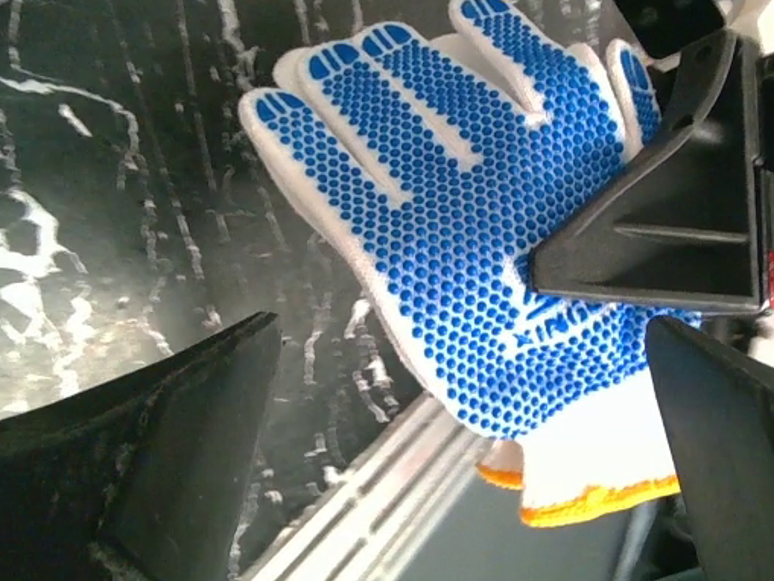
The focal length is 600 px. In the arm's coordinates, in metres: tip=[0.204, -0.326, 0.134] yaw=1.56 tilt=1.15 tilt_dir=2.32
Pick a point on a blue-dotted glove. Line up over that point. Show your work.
Blue-dotted glove: pixel (432, 169)
Spot straight below the gripper: (365, 307)
Error right in the picture ≈ 0.034 m
Error up in the picture ≈ 0.037 m
Picture right, in the arm's axes = (cos(yaw), sin(yaw)) = (cos(1.56), sin(1.56)) = (0.011, 1.000)
Picture up, in the arm's axes = (-sin(yaw), cos(yaw)) = (-1.000, 0.011)
Move = error right · picture right + error up · picture up = 0.034 · (0.011, 1.000) + 0.037 · (-1.000, 0.011) = (-0.037, 0.034) m
Target = tip + move = (0.204, -0.326) + (-0.037, 0.034) = (0.167, -0.292) m
Distance to move = √((-0.037)² + 0.034²) = 0.050 m
Lined up already (within 0.02 m)? 0.050 ≥ 0.02, so no
